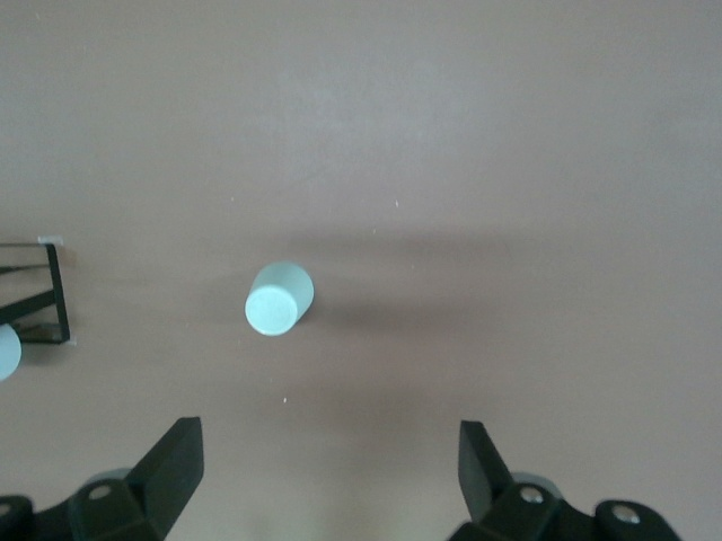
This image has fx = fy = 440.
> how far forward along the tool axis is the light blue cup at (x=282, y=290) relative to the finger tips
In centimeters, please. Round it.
That'd be 31 centimeters.
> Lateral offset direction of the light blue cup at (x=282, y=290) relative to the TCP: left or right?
Left for the light blue cup at (x=282, y=290).
